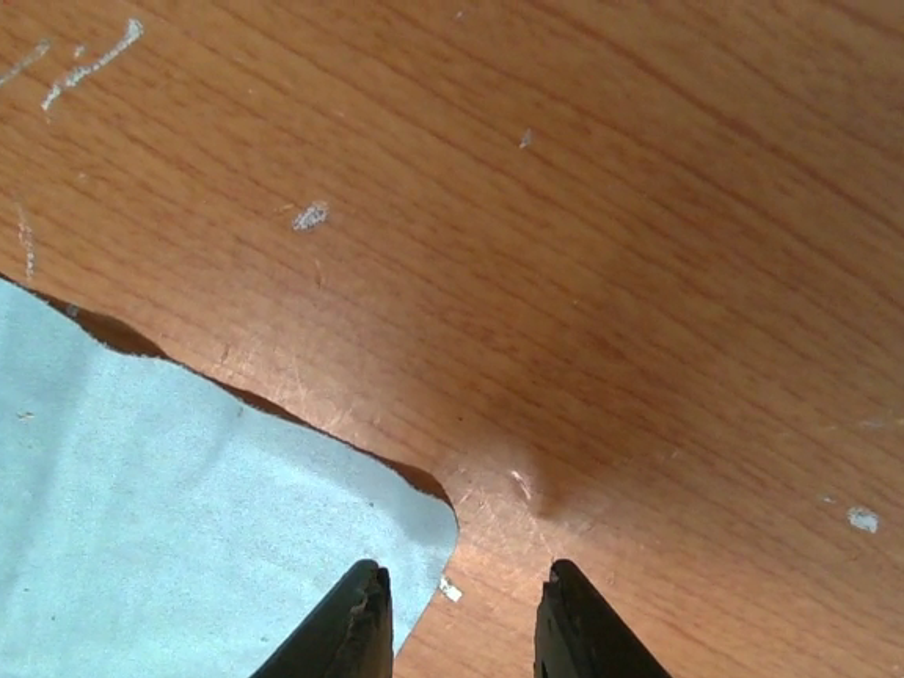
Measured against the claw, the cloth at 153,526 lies left.
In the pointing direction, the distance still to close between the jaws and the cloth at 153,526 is 0.02 meters.
